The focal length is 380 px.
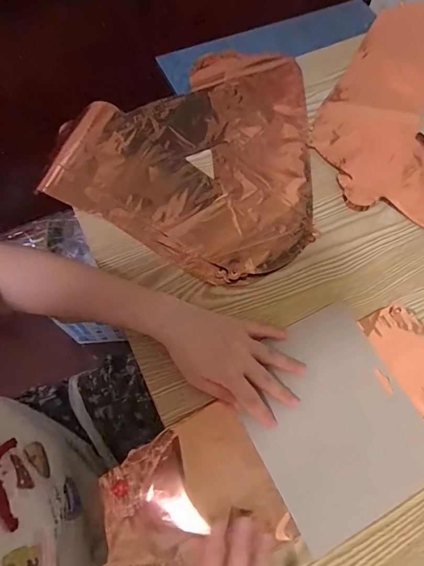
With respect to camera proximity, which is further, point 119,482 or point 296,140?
point 296,140

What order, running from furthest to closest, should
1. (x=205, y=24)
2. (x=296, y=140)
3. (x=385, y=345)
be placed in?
1. (x=205, y=24)
2. (x=296, y=140)
3. (x=385, y=345)

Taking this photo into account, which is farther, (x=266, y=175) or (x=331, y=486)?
(x=266, y=175)

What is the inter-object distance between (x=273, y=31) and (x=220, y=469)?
0.68 m

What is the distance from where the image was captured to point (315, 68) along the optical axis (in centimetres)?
59.8

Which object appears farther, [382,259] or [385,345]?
[382,259]

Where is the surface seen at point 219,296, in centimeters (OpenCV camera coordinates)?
(0.9, 1.5, 43.8)

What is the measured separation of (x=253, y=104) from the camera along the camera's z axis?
1.845 ft

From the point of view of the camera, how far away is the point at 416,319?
16.89 inches

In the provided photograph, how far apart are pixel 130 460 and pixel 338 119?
1.700 feet

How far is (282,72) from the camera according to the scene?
1.952 feet

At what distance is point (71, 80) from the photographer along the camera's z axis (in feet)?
3.30

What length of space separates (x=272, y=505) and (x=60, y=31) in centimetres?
99.4

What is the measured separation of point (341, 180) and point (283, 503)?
0.39 metres

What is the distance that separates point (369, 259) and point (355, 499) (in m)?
0.26

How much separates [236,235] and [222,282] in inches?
2.60

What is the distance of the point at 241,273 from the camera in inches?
17.45

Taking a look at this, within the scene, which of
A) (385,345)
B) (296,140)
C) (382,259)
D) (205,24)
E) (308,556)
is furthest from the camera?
(205,24)

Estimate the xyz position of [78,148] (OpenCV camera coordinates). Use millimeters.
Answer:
(-180, -182, 515)

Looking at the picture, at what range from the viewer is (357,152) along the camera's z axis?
0.53 meters

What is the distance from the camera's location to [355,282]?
45.0 cm

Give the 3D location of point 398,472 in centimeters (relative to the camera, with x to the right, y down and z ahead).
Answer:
(17.8, 18.1, 36.7)

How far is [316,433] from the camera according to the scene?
1.253 ft
